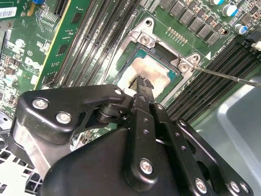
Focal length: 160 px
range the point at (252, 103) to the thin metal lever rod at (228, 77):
65 millimetres.
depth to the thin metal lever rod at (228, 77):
117 millimetres.
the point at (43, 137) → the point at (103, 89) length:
50 millimetres.
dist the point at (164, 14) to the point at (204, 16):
34 millimetres.
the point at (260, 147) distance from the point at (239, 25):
103 millimetres.
